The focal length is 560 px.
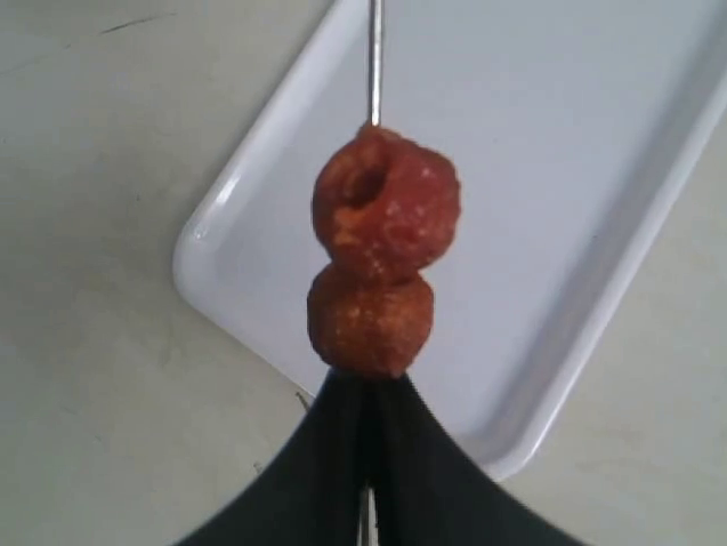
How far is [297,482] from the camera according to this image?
0.249 ft

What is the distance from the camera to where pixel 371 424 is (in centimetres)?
10.7

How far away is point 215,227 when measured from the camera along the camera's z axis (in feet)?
0.937

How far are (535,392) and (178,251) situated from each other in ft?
0.599

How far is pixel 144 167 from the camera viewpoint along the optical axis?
0.328 m

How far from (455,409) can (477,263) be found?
2.31 inches

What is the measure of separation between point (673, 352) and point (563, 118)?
10.3 centimetres

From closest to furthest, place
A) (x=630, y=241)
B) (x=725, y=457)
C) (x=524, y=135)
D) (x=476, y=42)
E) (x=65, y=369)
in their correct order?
(x=725, y=457) < (x=630, y=241) < (x=524, y=135) < (x=476, y=42) < (x=65, y=369)

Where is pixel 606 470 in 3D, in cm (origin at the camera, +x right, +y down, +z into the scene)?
(8.1, 6.6, 19.3)

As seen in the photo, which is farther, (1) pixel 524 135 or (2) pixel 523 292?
(1) pixel 524 135

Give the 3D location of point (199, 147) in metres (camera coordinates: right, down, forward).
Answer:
(-0.093, -0.071, 0.316)

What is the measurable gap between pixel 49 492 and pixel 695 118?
329 mm

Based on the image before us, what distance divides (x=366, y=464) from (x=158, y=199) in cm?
24.7

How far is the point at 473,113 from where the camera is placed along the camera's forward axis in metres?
0.254

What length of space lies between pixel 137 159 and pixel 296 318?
15.6 centimetres

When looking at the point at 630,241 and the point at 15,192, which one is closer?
the point at 630,241

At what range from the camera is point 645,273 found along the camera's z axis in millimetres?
207

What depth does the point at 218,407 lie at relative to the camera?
0.257 m

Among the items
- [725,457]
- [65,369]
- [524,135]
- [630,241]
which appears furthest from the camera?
[65,369]

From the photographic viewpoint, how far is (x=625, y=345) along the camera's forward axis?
0.202 m

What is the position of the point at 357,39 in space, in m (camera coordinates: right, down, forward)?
(-0.003, -0.124, 0.294)

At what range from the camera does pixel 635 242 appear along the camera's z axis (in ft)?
0.671

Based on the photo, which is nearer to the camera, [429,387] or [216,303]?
[429,387]
